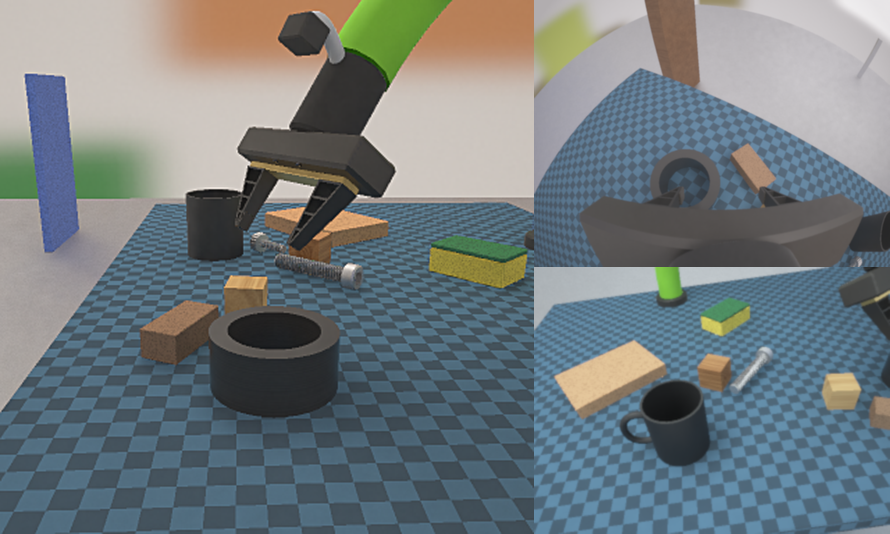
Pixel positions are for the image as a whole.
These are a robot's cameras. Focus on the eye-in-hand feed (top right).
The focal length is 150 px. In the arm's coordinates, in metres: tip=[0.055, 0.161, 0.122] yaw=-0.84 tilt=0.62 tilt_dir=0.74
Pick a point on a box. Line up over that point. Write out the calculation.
Box: at (751, 168)
Going straight down, the gripper lands at: (718, 202)
Error right in the picture ≈ 0.054 m
Error up in the picture ≈ 0.053 m
Picture right, in the arm's axes = (cos(yaw), sin(yaw)) = (cos(-0.84), sin(-0.84)) = (0.667, -0.745)
Picture up, in the arm's axes = (-sin(yaw), cos(yaw)) = (0.745, 0.667)
Move = error right * picture right + error up * picture up = 0.054 * (0.667, -0.745) + 0.053 * (0.745, 0.667) = (0.076, -0.005) m
Target = tip + move = (0.055, 0.161) + (0.076, -0.005) = (0.131, 0.156) m
Distance to move = sqrt(0.076^2 + (-0.005)^2) = 0.076 m
Already lined up (within 0.02 m)? 0.076 >= 0.02, so no
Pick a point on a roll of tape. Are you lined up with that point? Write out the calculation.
Roll of tape: at (683, 161)
Going straight down, the gripper lands at: (718, 202)
Error right in the picture ≈ -0.059 m
Error up in the picture ≈ 0.063 m
Picture right, in the arm's axes = (cos(yaw), sin(yaw)) = (cos(-0.84), sin(-0.84)) = (0.667, -0.745)
Picture up, in the arm's axes = (-sin(yaw), cos(yaw)) = (0.745, 0.667)
Move = error right * picture right + error up * picture up = -0.059 * (0.667, -0.745) + 0.063 * (0.745, 0.667) = (0.008, 0.086) m
Target = tip + move = (0.055, 0.161) + (0.008, 0.086) = (0.063, 0.247) m
Distance to move = sqrt(0.008^2 + 0.086^2) = 0.086 m
Lined up (within 0.02 m)? 0.086 >= 0.02, so no
